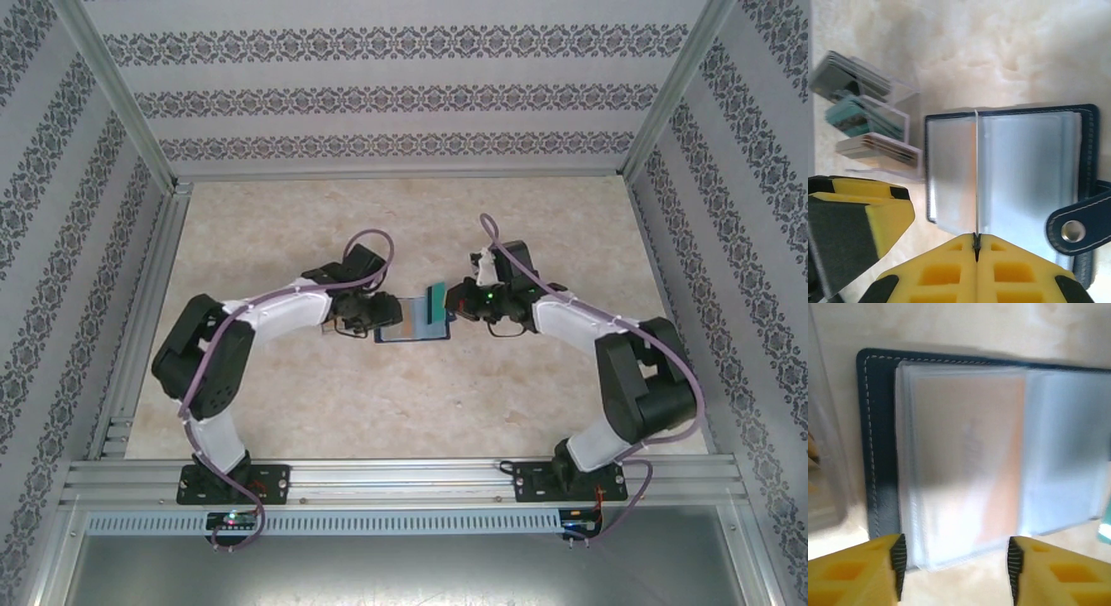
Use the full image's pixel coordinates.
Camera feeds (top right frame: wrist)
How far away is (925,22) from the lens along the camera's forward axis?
0.811 ft

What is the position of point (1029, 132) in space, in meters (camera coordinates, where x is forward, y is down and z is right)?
(0.153, -0.012, 0.044)

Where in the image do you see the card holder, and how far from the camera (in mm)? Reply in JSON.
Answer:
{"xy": [1087, 139], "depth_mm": 127}

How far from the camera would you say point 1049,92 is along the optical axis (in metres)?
0.150

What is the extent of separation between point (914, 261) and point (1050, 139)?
4.10 inches

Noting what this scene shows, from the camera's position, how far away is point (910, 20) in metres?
0.267

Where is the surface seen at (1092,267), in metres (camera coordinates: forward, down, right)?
(0.131, 0.064, 0.074)

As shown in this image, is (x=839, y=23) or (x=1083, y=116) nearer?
(x=1083, y=116)

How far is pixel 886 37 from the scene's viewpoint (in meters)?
0.310

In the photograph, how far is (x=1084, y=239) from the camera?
108 mm

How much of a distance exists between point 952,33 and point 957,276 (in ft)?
0.658

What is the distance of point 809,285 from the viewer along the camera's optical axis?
15.2cm

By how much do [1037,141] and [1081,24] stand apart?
0.070 m

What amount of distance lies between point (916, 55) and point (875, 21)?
0.390 ft

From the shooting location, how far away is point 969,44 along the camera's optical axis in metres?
0.201

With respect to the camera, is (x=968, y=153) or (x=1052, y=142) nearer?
(x=1052, y=142)

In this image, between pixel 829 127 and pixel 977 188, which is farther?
pixel 829 127

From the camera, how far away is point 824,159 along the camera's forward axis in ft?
1.775
